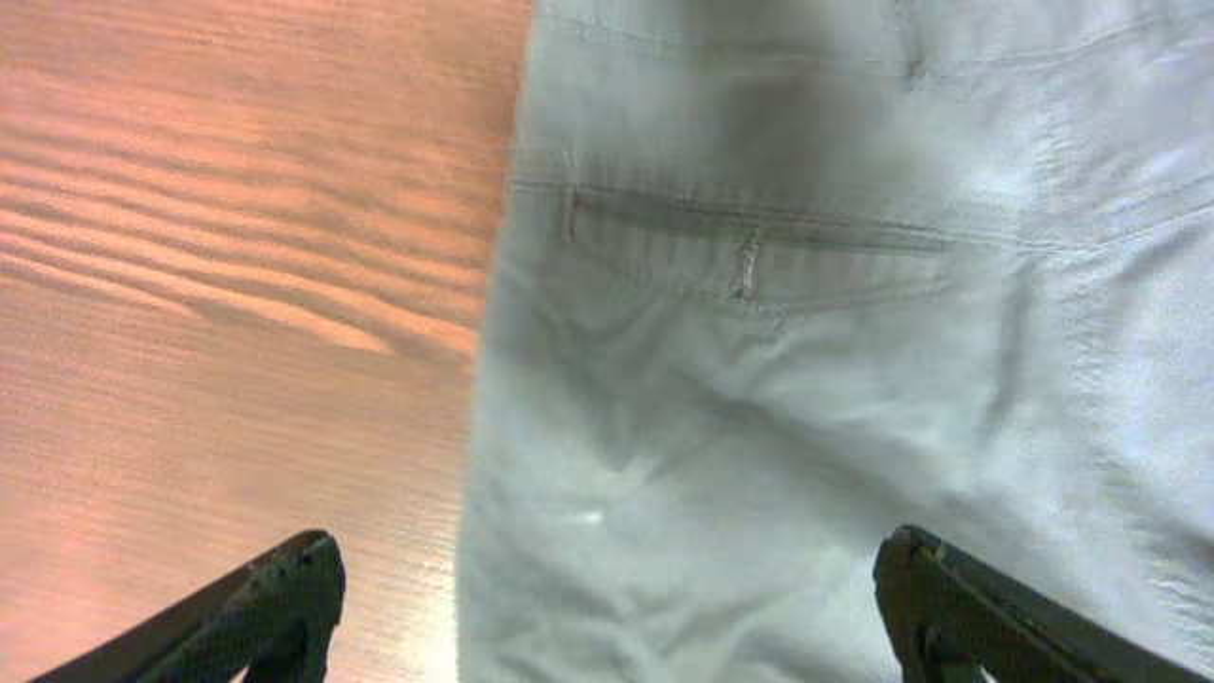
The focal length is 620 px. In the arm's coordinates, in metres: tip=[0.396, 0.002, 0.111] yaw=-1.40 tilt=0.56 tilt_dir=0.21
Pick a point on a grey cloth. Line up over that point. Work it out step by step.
Grey cloth: at (848, 321)
Going straight down, the gripper lands at: (616, 474)
Offset right in the image ≈ 0.082 m
Offset up in the image ≈ 0.055 m
Image right, in the arm's axes = (cos(yaw), sin(yaw)) = (cos(-1.40), sin(-1.40)) = (0.170, -0.985)
Image up, in the arm's axes = (-sin(yaw), cos(yaw)) = (0.985, 0.170)
Move = offset right × image right + offset up × image up = 0.082 × (0.170, -0.985) + 0.055 × (0.985, 0.170) = (0.068, -0.071) m
Target = tip + move = (0.396, 0.002) + (0.068, -0.071) = (0.464, -0.069) m
Distance to move = √(0.068² + (-0.071)²) = 0.098 m
Already lined up (within 0.02 m)? 0.098 ≥ 0.02, so no
